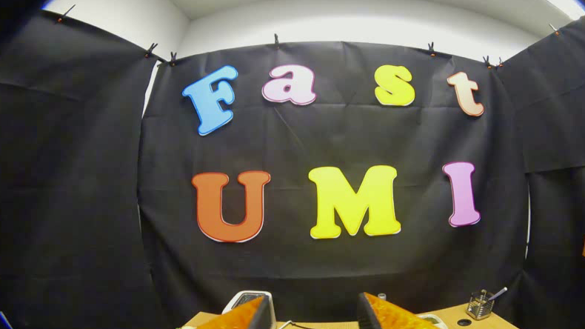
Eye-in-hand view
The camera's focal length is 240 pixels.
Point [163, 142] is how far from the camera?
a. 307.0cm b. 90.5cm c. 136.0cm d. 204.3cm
b
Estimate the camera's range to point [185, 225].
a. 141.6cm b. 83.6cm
b
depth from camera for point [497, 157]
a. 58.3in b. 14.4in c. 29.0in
c
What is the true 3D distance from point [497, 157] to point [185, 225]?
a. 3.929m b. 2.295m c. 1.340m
c
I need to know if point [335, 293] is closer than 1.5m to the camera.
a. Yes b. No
a
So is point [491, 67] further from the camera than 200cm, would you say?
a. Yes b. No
b
